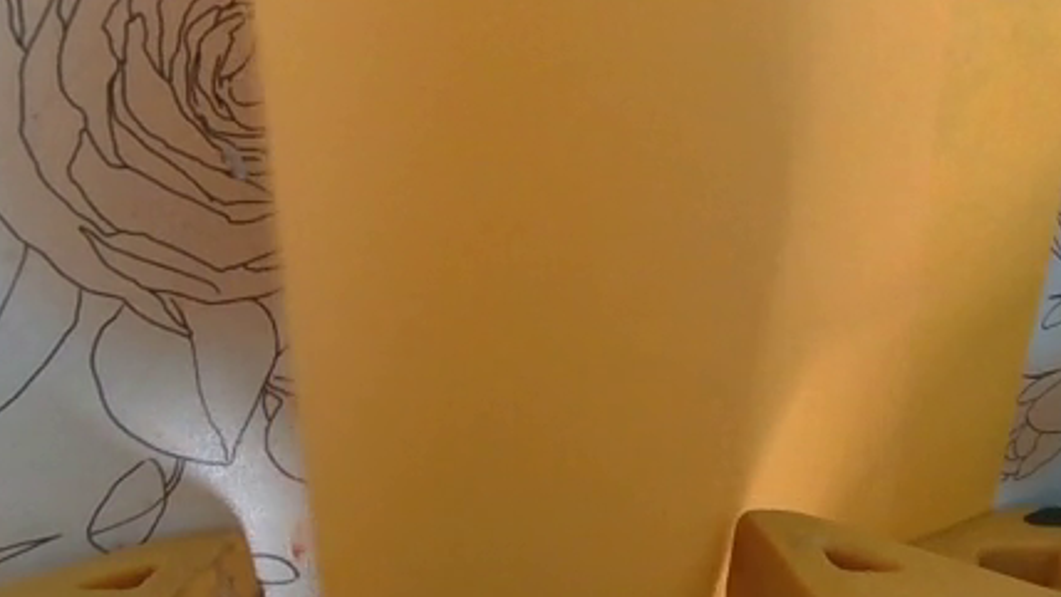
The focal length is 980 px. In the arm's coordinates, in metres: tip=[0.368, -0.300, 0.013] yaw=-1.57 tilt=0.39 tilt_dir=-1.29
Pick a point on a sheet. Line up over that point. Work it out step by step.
Sheet: pixel (648, 105)
Spot straight below the gripper: (472, 547)
Offset right in the picture ≈ 0.017 m
Offset up in the picture ≈ 0.043 m
Picture right, in the arm's axes = (cos(yaw), sin(yaw)) = (cos(-1.57), sin(-1.57)) = (0.001, -1.000)
Picture up, in the arm's axes = (-sin(yaw), cos(yaw)) = (1.000, 0.001)
Move = offset right * picture right + offset up * picture up = 0.017 * (0.001, -1.000) + 0.043 * (1.000, 0.001) = (0.043, -0.017) m
Goal = tip + move = (0.368, -0.300) + (0.043, -0.017) = (0.411, -0.317) m
Length of the move = sqrt(0.043^2 + (-0.017)^2) = 0.046 m
Already lined up (within 0.02 m)? 0.046 >= 0.02, so no
